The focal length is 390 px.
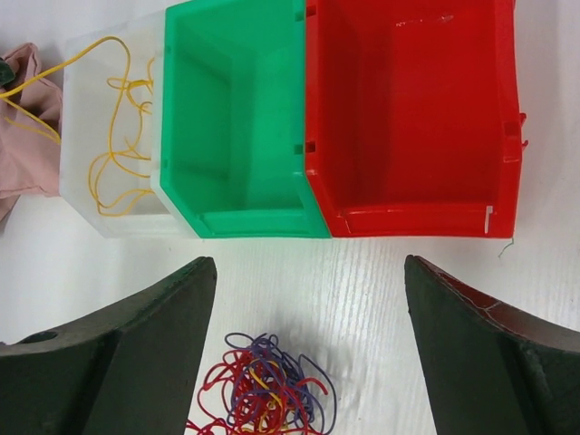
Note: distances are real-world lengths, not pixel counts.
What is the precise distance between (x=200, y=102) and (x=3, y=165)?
308 millimetres

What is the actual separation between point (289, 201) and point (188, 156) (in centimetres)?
9.0

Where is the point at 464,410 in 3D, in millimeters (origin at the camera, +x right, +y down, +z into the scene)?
(41, 45, 88)

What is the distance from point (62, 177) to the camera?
355 mm

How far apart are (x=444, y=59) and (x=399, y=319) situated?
0.648 ft

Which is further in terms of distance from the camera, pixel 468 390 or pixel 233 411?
pixel 233 411

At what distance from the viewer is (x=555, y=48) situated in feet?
0.831

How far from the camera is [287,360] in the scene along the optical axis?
1.037 feet

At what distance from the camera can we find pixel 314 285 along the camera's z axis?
1.062ft

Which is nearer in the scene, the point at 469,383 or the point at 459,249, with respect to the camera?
the point at 469,383

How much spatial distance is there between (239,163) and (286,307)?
0.446 feet

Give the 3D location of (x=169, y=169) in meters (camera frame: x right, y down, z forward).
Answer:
(-0.090, -0.035, 0.297)

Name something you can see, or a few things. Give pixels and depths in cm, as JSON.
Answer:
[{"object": "red bin", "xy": [473, 109], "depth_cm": 27.3}, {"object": "green bin", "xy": [201, 118], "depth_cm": 33.0}]

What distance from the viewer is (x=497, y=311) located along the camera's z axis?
8.8 centimetres

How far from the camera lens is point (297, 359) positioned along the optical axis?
0.327 meters

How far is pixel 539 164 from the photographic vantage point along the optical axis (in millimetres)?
253

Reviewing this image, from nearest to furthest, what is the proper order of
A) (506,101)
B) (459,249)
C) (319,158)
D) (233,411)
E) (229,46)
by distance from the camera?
1. (506,101)
2. (319,158)
3. (459,249)
4. (233,411)
5. (229,46)

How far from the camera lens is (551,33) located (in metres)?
0.255
